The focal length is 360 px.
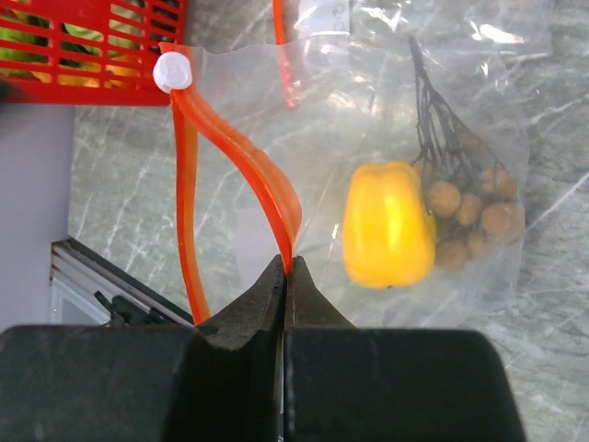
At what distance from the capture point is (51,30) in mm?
318

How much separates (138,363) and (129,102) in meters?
0.456

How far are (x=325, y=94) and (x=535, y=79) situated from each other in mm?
188

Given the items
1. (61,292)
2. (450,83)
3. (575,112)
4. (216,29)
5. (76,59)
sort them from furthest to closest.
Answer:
(61,292), (216,29), (76,59), (450,83), (575,112)

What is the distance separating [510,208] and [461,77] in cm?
12.1

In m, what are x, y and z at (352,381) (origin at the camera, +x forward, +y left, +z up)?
(0.031, -0.004, -0.014)

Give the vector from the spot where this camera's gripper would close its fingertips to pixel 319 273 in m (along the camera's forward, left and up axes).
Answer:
(0.263, -0.026, -0.044)

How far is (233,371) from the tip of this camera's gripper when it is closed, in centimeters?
10.1

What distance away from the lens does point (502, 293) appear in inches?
12.69

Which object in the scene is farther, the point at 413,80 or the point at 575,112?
the point at 413,80

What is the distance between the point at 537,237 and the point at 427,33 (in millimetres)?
203

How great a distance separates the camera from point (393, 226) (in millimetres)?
236

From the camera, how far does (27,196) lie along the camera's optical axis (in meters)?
0.615

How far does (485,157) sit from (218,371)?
0.325m

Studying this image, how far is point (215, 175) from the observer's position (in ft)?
1.537

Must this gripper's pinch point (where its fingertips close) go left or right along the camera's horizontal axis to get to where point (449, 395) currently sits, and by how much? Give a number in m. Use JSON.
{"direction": "right", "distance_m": 0.018}

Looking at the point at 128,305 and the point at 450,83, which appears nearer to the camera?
the point at 450,83

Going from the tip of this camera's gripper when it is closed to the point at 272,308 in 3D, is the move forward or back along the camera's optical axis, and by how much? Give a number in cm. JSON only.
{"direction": "back", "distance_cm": 5.9}

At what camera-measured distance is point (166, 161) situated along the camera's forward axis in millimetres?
511

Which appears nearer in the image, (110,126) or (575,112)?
(575,112)

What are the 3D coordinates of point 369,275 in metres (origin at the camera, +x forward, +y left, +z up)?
(0.250, -0.047, -0.039)

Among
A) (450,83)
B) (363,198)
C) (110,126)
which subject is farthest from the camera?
(110,126)

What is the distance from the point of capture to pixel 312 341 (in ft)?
0.109

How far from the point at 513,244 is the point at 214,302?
0.371 meters

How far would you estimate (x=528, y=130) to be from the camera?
0.974ft

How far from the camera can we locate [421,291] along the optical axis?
0.358m

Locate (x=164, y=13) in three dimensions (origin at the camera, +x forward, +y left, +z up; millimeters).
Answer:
(422, 161, 242)
